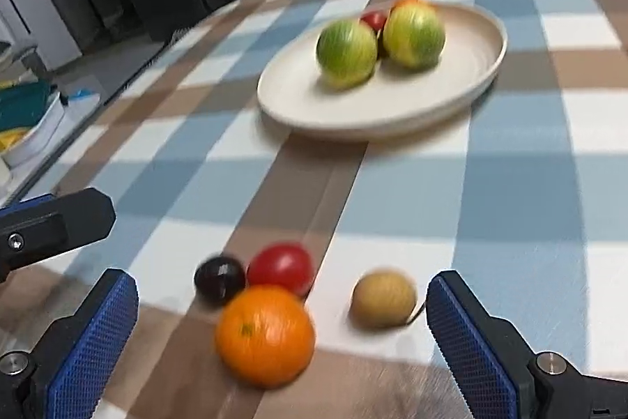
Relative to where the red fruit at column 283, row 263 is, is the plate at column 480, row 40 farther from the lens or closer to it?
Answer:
farther
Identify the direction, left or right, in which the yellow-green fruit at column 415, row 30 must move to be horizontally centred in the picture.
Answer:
left
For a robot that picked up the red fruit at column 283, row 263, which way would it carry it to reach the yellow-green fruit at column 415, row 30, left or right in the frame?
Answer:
right
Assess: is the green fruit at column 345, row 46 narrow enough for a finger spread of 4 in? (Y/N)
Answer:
Y
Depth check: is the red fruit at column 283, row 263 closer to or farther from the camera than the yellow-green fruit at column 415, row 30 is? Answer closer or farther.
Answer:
closer
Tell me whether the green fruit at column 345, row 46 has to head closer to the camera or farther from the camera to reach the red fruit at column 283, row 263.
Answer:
closer
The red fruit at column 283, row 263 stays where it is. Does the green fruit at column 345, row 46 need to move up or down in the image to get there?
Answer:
down
